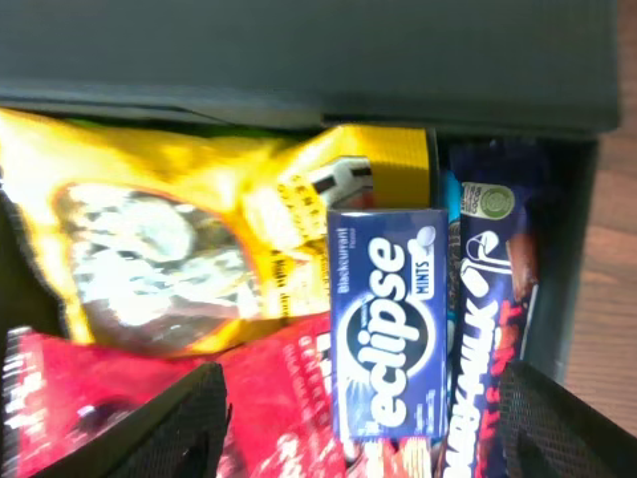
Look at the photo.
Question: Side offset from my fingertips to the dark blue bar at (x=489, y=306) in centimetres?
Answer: 4.0cm to the right.

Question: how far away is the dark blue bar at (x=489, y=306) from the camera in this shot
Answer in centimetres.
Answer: Approximately 13.2cm.

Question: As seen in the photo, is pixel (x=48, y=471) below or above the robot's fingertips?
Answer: Below.

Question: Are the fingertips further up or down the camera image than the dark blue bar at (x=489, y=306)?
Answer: Down.

